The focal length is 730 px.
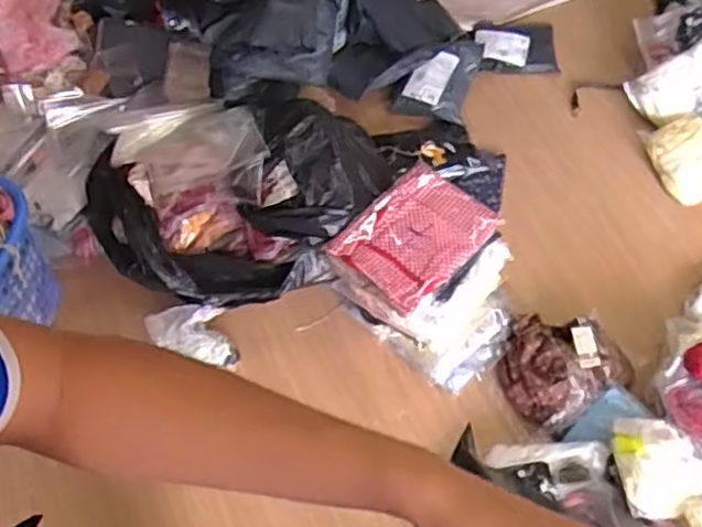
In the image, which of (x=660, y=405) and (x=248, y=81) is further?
(x=248, y=81)

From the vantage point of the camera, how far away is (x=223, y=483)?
42.4 centimetres

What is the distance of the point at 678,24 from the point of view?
1.874 m

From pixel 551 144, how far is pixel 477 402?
2.408 ft

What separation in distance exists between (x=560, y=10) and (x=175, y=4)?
105.6 cm

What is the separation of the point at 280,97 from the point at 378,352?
0.626m

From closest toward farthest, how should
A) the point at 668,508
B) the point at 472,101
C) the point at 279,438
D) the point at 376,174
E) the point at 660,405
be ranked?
the point at 279,438
the point at 668,508
the point at 660,405
the point at 376,174
the point at 472,101

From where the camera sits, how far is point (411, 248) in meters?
1.470

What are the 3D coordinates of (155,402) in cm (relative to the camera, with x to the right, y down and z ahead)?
(-10.9, 7.8, 40.8)

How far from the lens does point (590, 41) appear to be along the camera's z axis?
200.3 cm

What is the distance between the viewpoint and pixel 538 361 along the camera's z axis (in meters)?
1.526

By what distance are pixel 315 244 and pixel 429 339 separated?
1.006ft

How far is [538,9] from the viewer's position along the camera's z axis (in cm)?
206.9

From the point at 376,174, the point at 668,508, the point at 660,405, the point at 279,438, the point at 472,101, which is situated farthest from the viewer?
the point at 472,101

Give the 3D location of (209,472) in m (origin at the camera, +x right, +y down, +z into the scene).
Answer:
(-0.081, 0.120, 0.420)

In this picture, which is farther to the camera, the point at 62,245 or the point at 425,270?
the point at 62,245

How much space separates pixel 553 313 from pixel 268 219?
25.69 inches

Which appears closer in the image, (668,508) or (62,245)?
(668,508)

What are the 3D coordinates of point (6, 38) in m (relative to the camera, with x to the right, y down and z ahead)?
(-0.823, -0.538, 1.749)

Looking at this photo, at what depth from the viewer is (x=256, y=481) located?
41.8 cm

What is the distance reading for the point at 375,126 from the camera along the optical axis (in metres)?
1.897

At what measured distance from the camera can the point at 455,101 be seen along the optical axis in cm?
189.9

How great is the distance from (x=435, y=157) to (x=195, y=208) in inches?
24.14
